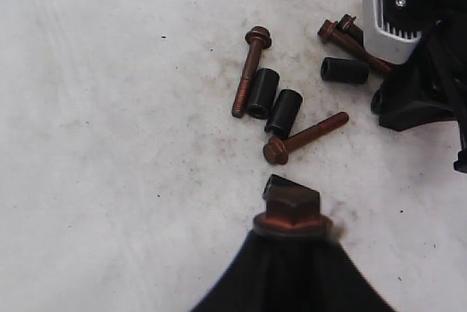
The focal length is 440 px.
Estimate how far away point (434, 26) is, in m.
0.241
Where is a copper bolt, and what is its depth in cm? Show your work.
Pixel: (329, 34)
Endpoints: (322, 26), (380, 73)
Size in pixels = √((380 − 322)² + (73 − 26)²) = 75 px
True size ≈ 6.1 cm
Distance from the camera = focal length × true size / size in pixels = 440 × 6.1 / 75 = 35.8 cm
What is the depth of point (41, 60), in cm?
29.0
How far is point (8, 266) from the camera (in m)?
0.233
